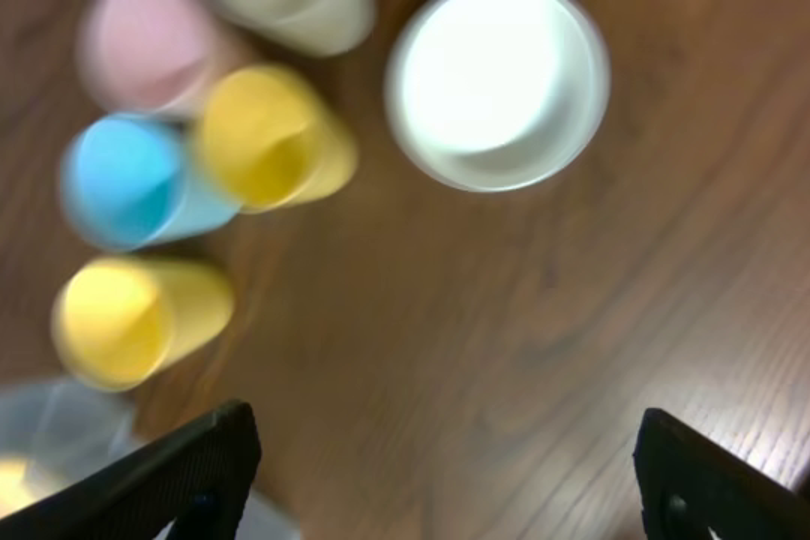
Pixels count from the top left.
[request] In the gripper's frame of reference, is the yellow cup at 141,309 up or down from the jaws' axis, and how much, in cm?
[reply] 9.7 down
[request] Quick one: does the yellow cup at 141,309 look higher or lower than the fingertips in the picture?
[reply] higher
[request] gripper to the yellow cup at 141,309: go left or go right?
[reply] left
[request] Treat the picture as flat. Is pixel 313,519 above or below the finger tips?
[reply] below
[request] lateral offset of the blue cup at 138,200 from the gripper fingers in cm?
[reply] 19.5 to the left
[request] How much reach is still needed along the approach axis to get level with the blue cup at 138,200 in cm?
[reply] 22.8
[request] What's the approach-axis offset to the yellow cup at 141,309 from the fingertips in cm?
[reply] 22.4
